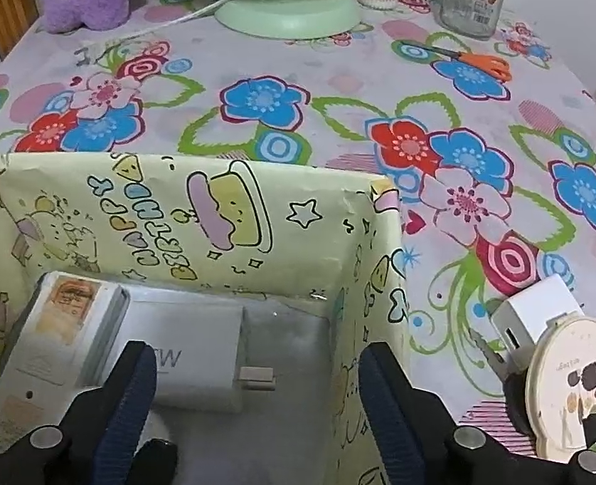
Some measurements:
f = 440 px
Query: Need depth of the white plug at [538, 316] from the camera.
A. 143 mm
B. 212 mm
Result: B
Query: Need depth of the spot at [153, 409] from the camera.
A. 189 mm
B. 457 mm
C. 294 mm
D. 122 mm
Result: A
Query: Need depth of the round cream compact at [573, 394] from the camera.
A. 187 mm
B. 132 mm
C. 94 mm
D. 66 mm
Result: A
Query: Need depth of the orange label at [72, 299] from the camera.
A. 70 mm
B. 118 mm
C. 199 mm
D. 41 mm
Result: C
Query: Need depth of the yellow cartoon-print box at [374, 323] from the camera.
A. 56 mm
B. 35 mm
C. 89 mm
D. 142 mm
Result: D
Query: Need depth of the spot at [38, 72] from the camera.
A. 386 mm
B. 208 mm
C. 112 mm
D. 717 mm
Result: A
